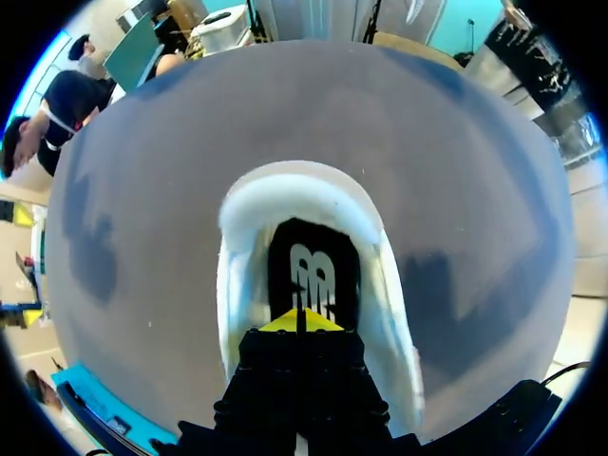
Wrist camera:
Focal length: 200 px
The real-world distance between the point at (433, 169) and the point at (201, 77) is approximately 322 mm.
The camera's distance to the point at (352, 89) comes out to 180 mm.
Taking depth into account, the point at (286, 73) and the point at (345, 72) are 72 mm apart.
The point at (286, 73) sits 187 mm from the camera.
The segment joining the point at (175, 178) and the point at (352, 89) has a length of 220 mm.
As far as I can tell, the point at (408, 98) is 176 mm from the camera.
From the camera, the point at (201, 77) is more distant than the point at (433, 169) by 31 mm.
